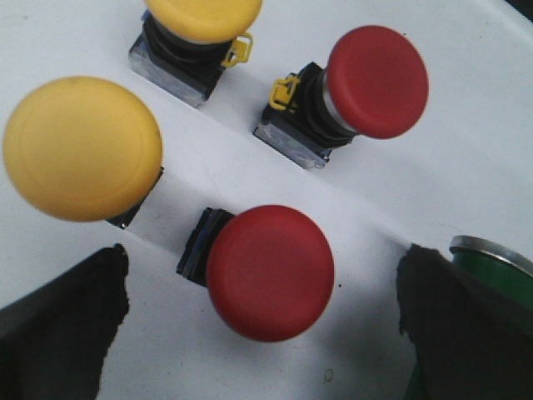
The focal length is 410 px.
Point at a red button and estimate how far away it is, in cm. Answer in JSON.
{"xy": [271, 258], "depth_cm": 12.1}
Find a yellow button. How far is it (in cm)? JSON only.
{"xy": [84, 146], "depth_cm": 10.7}
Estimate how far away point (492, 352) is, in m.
0.077
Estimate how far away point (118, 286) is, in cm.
10.6
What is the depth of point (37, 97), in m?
0.106
